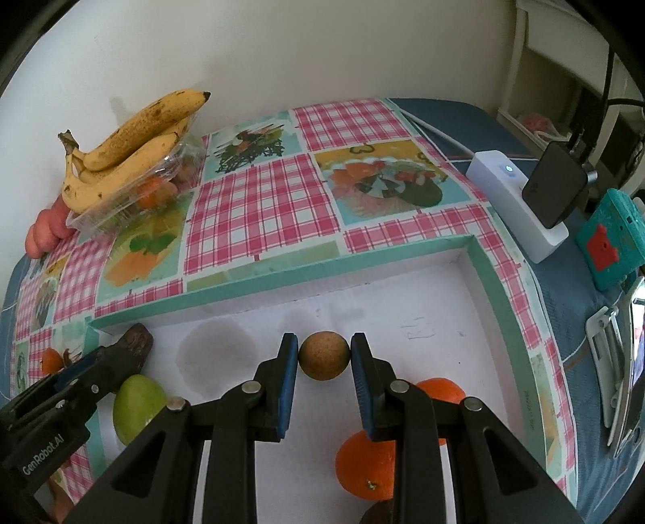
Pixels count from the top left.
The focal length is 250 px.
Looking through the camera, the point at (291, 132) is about 10.2 inches away.
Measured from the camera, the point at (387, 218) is 6.7 inches away.
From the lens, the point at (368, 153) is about 8.8 inches away.
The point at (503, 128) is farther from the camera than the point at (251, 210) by 2.8 inches.
